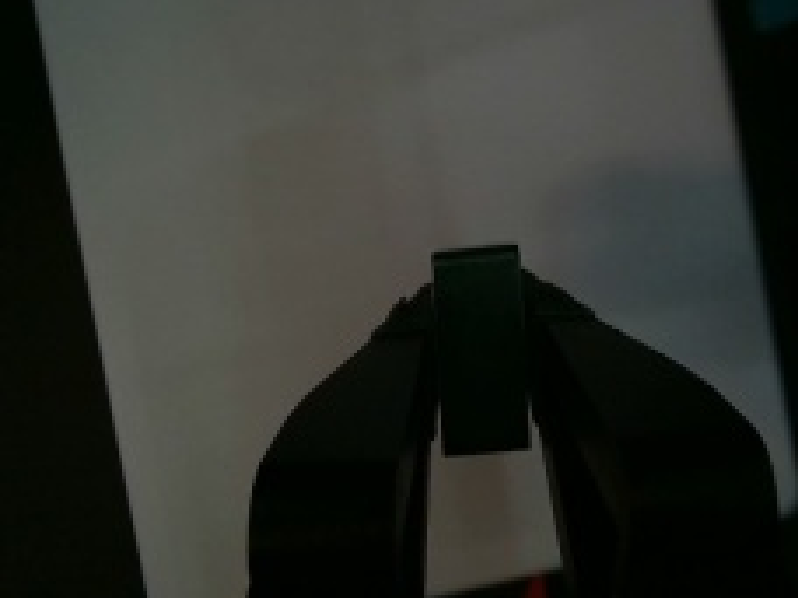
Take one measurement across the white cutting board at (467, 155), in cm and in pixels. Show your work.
Physical span ≈ 29.1 cm
Edges: (77, 228), (727, 107)
Apparent span = √((727 - 77)² + (228 - 107)²) = 661 px
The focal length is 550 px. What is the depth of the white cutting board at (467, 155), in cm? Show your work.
Depth = focal length × physical span / apparent span = 550 × 29.1 / 661 = 24.2 cm
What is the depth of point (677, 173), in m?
0.220
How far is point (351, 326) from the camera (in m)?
0.241
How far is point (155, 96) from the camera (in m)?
0.247
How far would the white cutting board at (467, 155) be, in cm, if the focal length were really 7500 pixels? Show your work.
Depth = focal length × physical span / apparent span = 7500 × 29.1 / 661 = 330.2 cm
